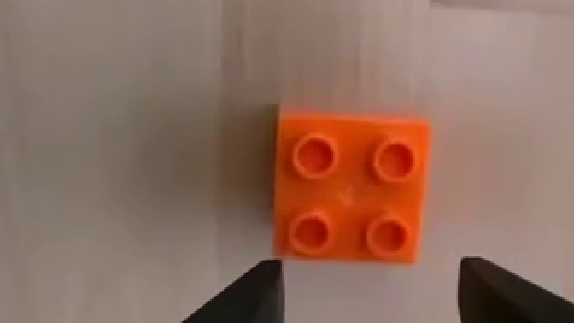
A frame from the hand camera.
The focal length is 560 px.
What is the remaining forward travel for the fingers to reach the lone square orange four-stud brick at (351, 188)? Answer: 1.2 centimeters
